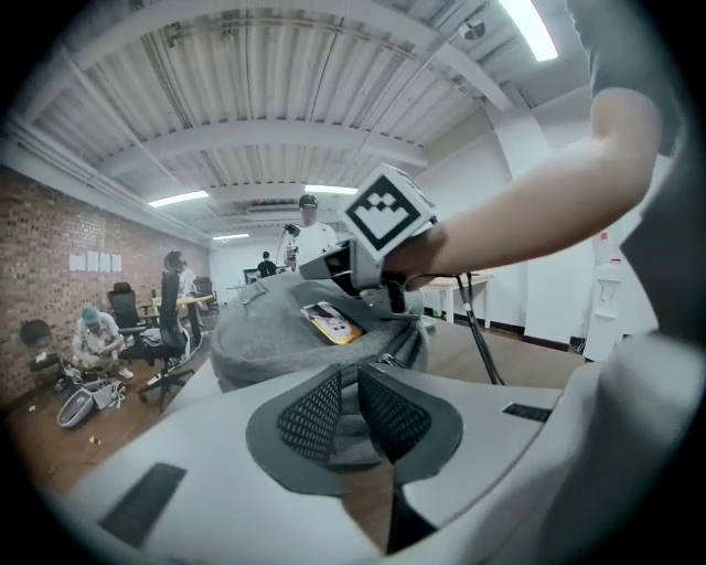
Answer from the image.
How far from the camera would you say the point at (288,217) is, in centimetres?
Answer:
Approximately 445.0 cm.
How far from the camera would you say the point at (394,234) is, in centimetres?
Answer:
Approximately 13.6 cm.
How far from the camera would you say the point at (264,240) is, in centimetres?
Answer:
Approximately 511.0 cm.
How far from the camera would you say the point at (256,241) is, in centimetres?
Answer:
Approximately 499.9 cm.
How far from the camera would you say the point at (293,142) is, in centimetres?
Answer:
Approximately 177.0 cm.
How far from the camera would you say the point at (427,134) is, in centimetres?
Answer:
Approximately 203.5 cm.
